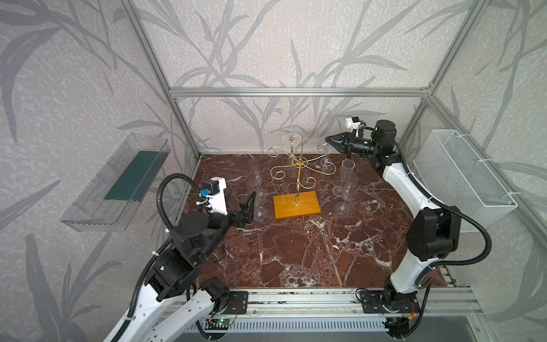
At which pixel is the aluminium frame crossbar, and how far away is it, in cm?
(409, 91), 96.0 cm
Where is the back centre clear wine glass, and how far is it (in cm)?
(291, 139), 81.2 cm
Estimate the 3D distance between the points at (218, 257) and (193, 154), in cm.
65.0
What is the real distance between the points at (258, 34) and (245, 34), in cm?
5.2
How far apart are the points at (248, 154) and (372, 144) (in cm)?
74.9
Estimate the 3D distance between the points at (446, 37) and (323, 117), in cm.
57.1
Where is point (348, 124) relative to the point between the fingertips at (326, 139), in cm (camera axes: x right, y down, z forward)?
8.0, -5.4, -0.8
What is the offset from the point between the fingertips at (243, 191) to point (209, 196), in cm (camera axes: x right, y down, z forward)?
-5.2, 0.2, -12.5
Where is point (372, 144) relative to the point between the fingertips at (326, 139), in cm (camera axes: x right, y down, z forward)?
14.3, 2.8, -6.8
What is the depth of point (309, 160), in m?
0.777
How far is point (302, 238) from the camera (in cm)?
90.8
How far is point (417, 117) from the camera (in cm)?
106.1
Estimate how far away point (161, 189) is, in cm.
39.0
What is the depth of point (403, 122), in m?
1.132
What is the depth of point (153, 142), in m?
0.888
